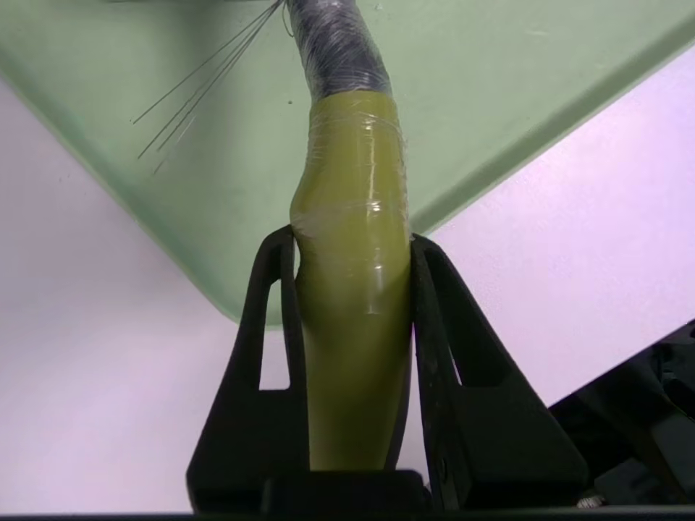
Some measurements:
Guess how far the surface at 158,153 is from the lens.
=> That's 21.2 cm.
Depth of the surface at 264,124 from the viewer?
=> I'd estimate 21.3 cm.
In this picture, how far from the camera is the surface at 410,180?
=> Somewhere near 22.8 cm.
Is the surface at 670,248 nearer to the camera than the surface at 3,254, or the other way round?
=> Closer: the surface at 3,254
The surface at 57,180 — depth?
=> The camera is 21.3 cm from the surface at 57,180.
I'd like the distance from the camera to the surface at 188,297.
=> Roughly 23.8 cm.
